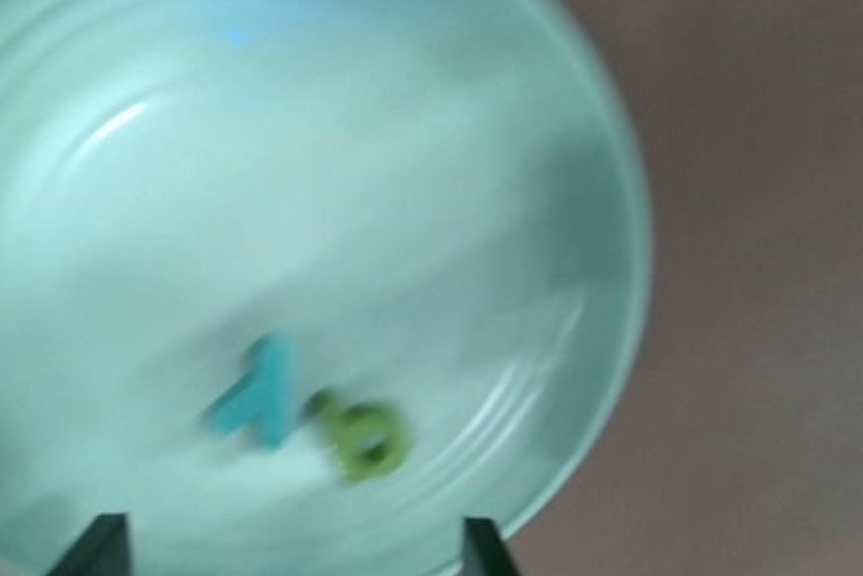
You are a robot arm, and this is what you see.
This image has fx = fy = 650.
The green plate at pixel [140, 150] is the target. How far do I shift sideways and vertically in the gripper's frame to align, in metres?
Left by 0.039 metres / up by 0.097 metres.
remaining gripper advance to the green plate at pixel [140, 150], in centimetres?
0.6 centimetres.
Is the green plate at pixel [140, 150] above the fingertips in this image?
Yes.
